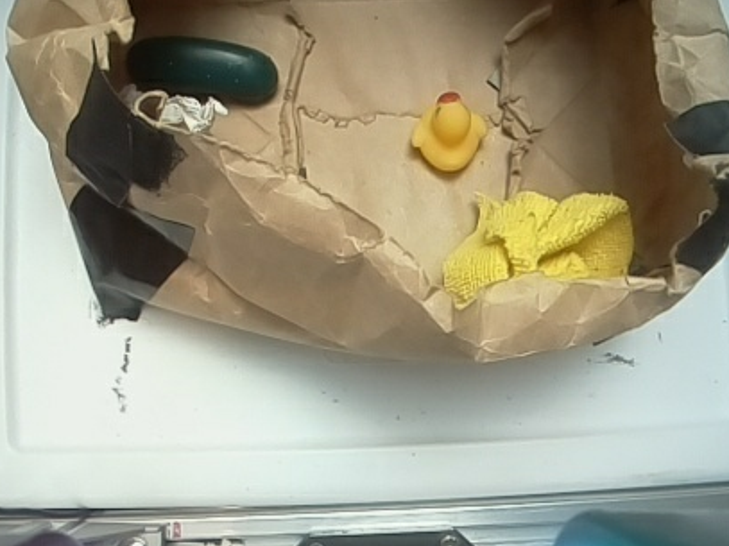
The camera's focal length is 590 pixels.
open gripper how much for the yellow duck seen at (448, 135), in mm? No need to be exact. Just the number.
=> 29
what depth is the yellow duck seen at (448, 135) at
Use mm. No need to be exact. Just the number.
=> 276
